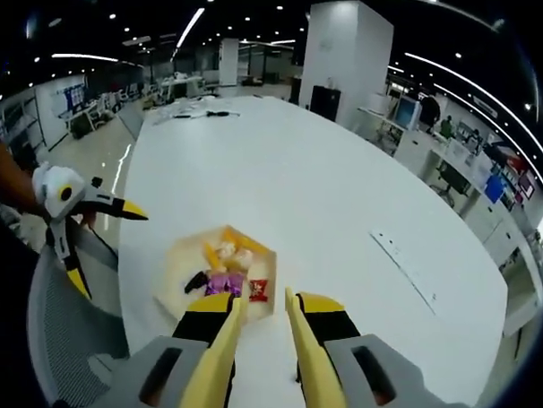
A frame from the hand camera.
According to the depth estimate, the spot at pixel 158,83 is 426.9 centimeters from the camera.
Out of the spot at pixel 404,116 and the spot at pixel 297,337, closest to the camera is the spot at pixel 297,337.
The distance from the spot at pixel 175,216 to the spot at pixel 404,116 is 246.8 centimeters.
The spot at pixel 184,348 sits 4.8 centimeters from the camera.
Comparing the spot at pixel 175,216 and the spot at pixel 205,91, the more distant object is the spot at pixel 205,91.
